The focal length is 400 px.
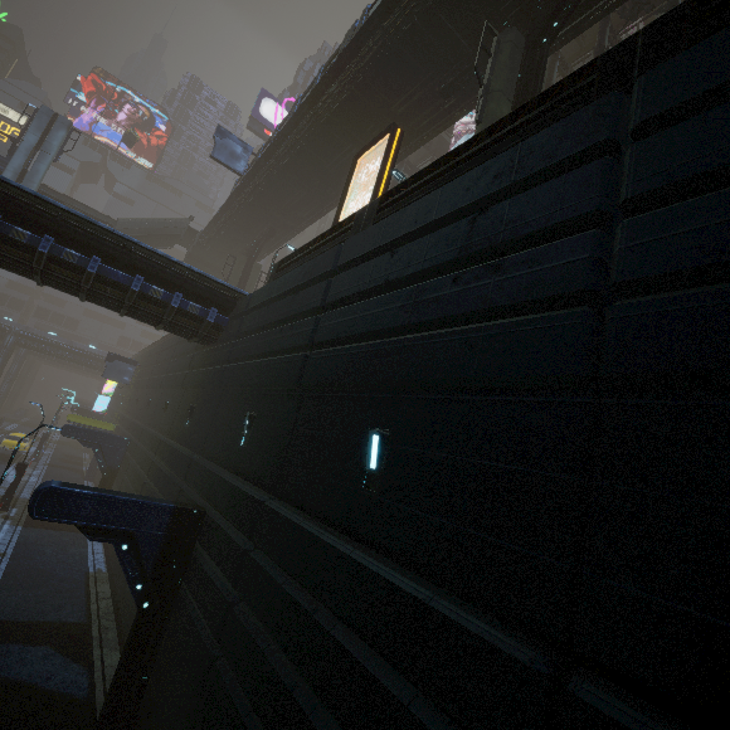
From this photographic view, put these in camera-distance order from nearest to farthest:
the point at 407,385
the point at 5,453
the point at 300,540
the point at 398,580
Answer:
the point at 398,580
the point at 407,385
the point at 300,540
the point at 5,453

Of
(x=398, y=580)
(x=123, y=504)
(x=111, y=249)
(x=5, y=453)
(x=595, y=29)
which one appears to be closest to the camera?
(x=398, y=580)

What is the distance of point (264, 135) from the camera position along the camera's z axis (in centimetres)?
5515

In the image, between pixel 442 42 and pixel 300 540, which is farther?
pixel 442 42

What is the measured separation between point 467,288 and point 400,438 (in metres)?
2.28

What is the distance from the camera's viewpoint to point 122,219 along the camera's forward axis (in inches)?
1389

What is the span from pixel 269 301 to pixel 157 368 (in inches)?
712

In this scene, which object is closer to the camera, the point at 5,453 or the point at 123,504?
the point at 123,504

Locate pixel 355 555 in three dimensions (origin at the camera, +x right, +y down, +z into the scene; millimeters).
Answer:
(-130, 2549, 5405)

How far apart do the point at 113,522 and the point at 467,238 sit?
949 cm

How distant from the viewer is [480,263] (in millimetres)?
5749

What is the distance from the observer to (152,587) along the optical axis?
9369 millimetres

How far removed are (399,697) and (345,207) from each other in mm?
14585

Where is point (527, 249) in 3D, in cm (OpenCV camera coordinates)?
(200, -142, 500)

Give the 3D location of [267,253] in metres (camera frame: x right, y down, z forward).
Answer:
(-9.44, -10.75, 38.58)

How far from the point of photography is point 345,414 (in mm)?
7146

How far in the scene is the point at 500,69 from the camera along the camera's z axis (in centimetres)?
1232

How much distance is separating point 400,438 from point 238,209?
98.5 feet

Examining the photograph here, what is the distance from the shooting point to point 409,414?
583cm

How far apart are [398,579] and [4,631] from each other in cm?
1351

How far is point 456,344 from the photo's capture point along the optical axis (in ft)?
17.3

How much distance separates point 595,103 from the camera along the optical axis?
487cm

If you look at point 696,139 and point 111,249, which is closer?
point 696,139
